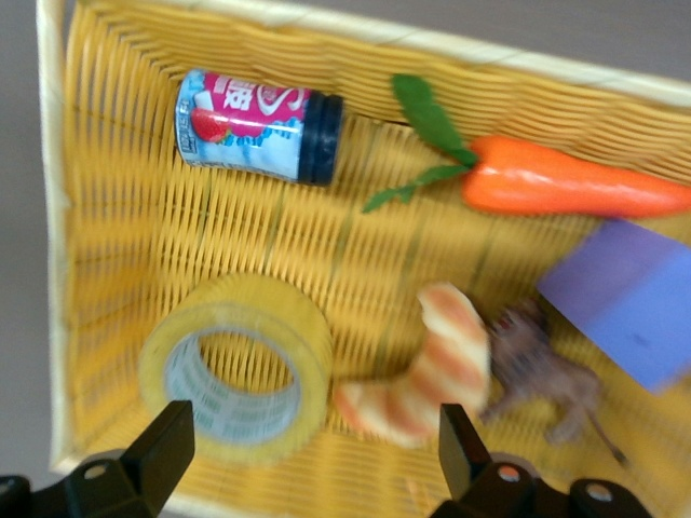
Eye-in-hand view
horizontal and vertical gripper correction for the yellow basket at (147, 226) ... 11.4 centimeters left / 7.0 centimeters up
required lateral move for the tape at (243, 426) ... Left
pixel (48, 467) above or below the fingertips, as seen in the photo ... Below
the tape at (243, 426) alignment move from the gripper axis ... 5.6 centimeters left / 6.1 centimeters down
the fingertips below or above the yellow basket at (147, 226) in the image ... Below
